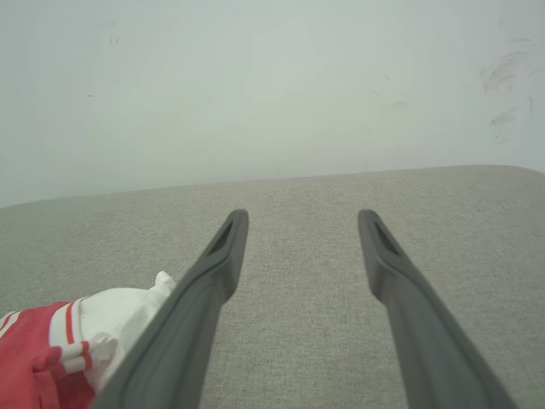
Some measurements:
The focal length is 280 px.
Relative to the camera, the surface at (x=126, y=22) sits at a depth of 0.538m.
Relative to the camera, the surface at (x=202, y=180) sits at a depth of 0.693m.
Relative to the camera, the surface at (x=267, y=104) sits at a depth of 0.574m.
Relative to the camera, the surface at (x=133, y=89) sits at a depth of 0.604m.
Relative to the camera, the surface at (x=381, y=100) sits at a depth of 0.532m.
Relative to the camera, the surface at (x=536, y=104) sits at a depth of 0.484m.
